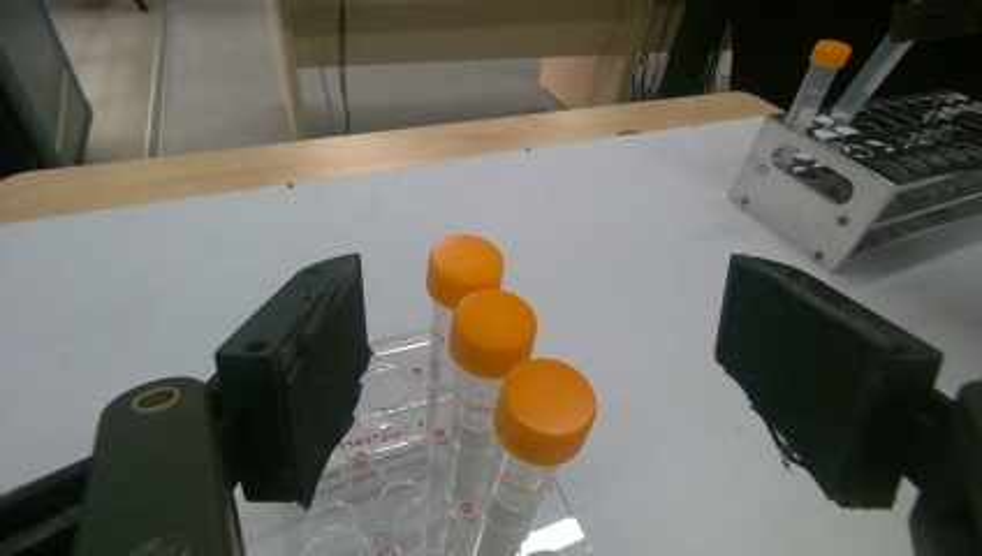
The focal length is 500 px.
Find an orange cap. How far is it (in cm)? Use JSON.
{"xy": [547, 401], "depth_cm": 10.5}
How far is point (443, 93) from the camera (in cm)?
219.3
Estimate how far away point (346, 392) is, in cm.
8.5
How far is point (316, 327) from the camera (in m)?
0.073
